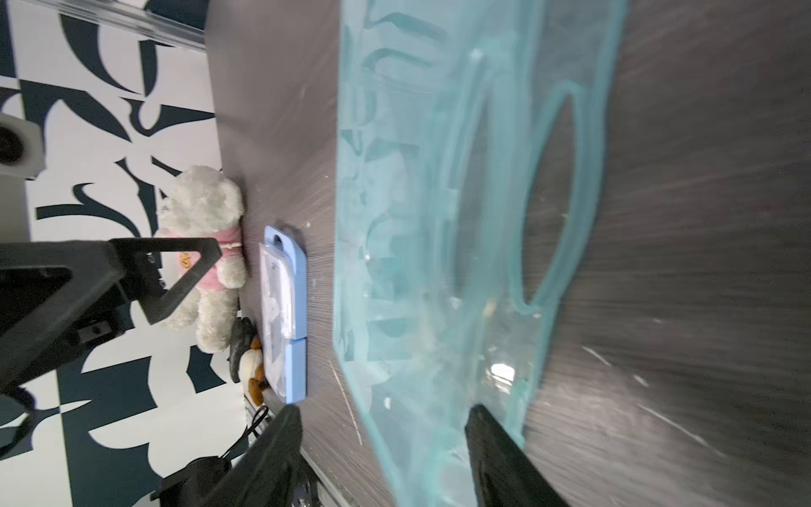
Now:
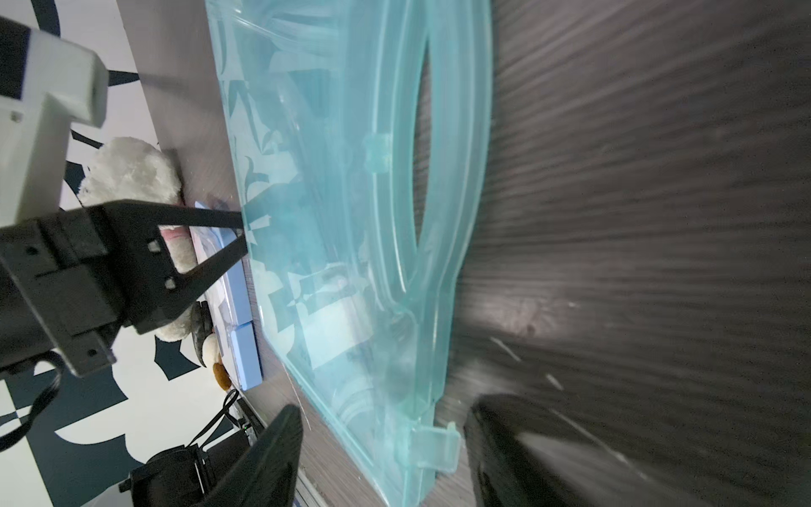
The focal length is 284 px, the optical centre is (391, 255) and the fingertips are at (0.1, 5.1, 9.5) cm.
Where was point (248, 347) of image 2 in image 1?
[298, 361]
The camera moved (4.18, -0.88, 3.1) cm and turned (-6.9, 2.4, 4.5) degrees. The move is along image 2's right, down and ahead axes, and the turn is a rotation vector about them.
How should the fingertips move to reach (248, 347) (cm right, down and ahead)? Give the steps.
In image 1: (298, 361)
Lens distortion: small
Without the rotation = (298, 361) rotated by (6.9, -2.4, -4.5) degrees = (296, 332)
Disparity in x = 296 - 248 = 48 px
Pixels from centre = 296 - 391 = -95 px
Depth = (focal length * move right - pixels from centre * move ahead) / disparity = (284 * 4.18 - (-95) * 3.1) / 48 = (1187.12 - (-294.5)) / 48 = 1481.62 / 48 = 30.9 cm
Right of the camera ~ -15.7 cm
Down from the camera ~ 9.2 cm
From the fingertips = (right, down, depth) - fingertips = (-15.7, 9.2, 30.9) - (0.1, 5.1, 9.5) = (-15.8, 4.1, 21.4) cm
Between the fingers? no
